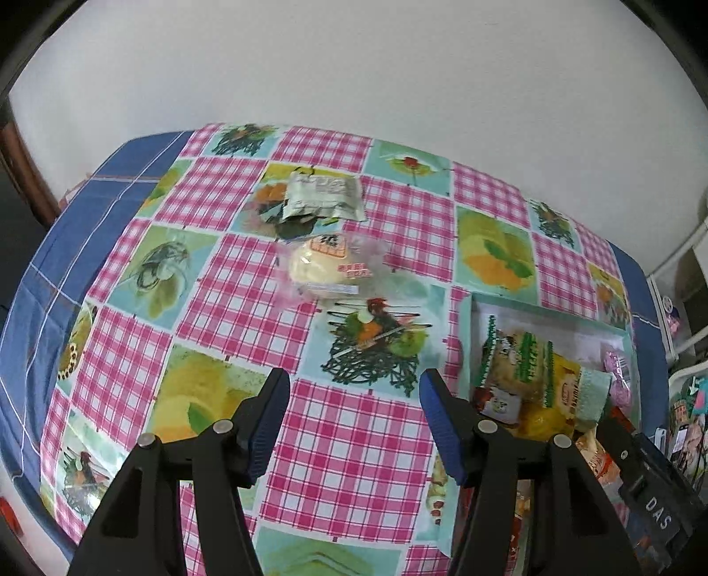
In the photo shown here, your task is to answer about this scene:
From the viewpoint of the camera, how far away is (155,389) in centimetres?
18.5

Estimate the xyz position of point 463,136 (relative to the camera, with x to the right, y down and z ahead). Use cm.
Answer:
(15.5, -23.4, 30.4)

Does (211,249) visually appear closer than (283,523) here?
No

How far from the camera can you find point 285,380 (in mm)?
107

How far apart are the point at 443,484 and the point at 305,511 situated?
11.0 centimetres

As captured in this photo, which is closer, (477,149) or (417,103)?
(417,103)

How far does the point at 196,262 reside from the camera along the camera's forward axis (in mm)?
245

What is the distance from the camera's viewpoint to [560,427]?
0.506 ft

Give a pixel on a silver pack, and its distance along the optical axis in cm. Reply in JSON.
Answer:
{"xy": [323, 195], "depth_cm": 26.7}

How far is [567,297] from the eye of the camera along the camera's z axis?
266 millimetres

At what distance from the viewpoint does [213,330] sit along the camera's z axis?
217 mm

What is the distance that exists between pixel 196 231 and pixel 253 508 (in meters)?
0.278

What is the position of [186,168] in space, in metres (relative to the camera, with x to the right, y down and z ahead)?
(-0.239, -0.196, 0.303)

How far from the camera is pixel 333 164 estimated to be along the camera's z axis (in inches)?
12.16

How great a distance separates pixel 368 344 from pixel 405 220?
5.70 inches

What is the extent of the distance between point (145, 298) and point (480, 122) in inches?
18.05

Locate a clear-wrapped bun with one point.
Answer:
(325, 266)

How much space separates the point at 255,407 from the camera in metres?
0.083

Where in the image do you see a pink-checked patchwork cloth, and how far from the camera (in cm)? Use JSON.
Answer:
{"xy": [354, 448], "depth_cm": 18.7}

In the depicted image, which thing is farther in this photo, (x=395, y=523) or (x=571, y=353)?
(x=571, y=353)
